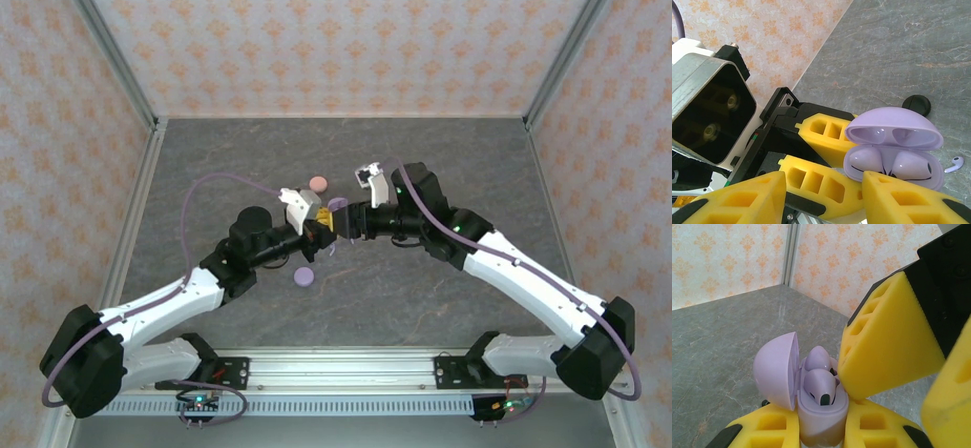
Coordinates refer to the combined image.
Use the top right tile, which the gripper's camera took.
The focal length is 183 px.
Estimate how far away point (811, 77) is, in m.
0.616
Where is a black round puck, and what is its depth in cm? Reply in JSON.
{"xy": [917, 103], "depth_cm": 33.2}
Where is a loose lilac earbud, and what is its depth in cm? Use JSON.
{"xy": [955, 163], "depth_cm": 27.1}
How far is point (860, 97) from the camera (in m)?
0.448
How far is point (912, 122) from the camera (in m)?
0.084
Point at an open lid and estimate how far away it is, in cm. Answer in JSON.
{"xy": [894, 128], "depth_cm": 8.6}
